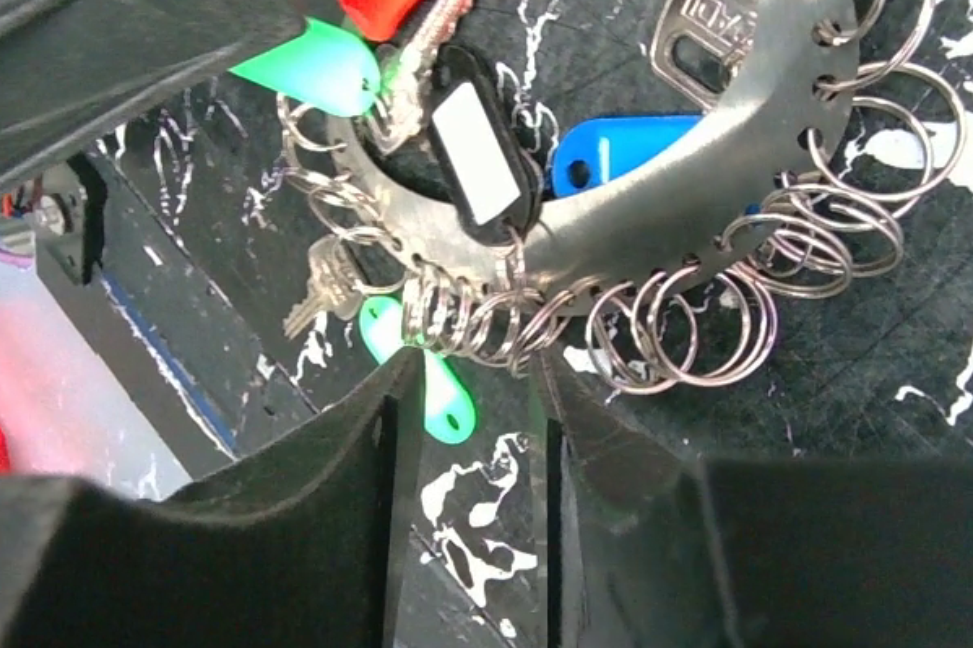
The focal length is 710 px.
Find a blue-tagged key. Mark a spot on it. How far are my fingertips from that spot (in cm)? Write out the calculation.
Where the fingertips would meet: at (472, 362), depth ≈ 14.9 cm
Blue-tagged key: at (611, 145), depth ≈ 13.8 cm
Ahead = object depth - fingertip depth = 13.8 - 14.9 = -1.1 cm
Right of the fingertips ≈ 2.8 cm
Down from the fingertips ≈ -4.4 cm
Distance = √(ahead² + right² + down²) = √((-1.1)² + 2.8² + (-4.4)²) = 5.3 cm
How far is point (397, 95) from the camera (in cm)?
16.8
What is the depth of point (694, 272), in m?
0.136
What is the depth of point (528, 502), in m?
0.196
